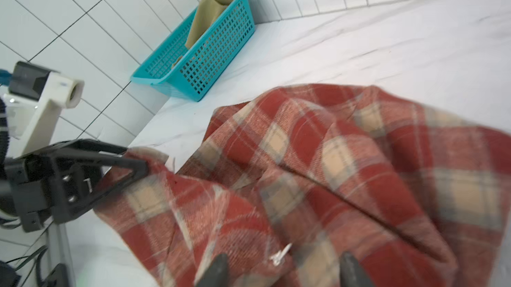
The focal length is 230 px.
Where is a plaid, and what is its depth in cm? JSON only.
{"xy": [332, 170], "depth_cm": 22.0}
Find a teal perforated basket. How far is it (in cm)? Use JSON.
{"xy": [188, 79], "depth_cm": 54.6}
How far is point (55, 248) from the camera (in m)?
0.512
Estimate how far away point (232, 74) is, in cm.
59.7
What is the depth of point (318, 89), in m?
0.376
